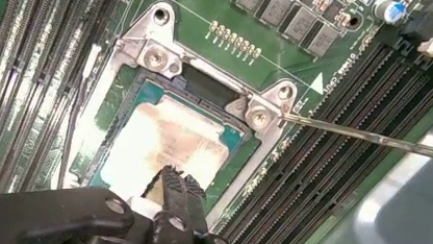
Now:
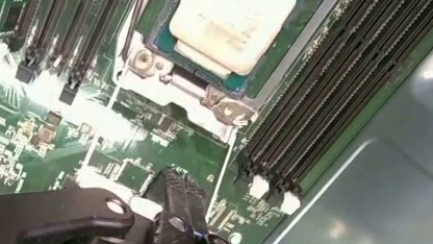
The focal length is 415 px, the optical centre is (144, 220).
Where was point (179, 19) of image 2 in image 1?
[109, 167]
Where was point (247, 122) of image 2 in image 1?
out of view
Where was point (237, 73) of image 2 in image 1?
hidden
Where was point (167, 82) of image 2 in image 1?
hidden
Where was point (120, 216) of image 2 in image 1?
on the gripper
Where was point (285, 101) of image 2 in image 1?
[227, 233]
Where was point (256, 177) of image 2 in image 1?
out of view
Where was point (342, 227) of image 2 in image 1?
out of view
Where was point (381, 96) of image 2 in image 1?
[325, 227]
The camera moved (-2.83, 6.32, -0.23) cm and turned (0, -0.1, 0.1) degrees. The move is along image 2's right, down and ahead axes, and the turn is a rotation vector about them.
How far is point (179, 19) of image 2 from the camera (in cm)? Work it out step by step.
Match in image 1: (109, 167)
Lens distortion: small
Without the rotation = (109, 167) rotated by (0, 0.1, -0.1) degrees = (110, 167)
Shift in y = 167 - 19 = 148 px
Pixels from centre = 167 - 220 = -53 px
Depth = (focal length · move down - pixels from centre · move ahead) / shift = (415 · 6.32 - (-53) · (-0.23)) / 148 = (2622.8 - 12.19) / 148 = 2610.61 / 148 = 17.6 cm
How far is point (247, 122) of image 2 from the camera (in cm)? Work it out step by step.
Match in image 1: out of view, so can't triangulate
Depth ≈ 20.2 cm
